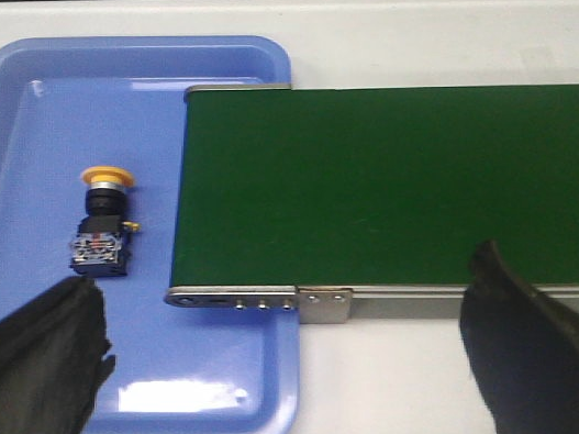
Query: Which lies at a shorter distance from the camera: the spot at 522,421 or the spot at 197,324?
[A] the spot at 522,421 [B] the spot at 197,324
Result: [A] the spot at 522,421
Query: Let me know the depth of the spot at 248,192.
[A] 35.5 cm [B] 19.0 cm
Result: [A] 35.5 cm
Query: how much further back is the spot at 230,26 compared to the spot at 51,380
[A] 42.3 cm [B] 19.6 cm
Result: [A] 42.3 cm
